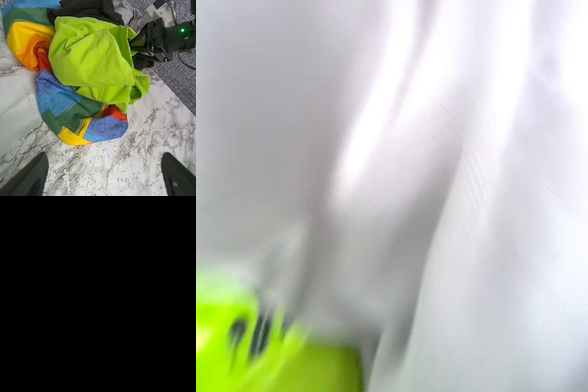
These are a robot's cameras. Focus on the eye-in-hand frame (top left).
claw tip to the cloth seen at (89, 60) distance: 178 mm
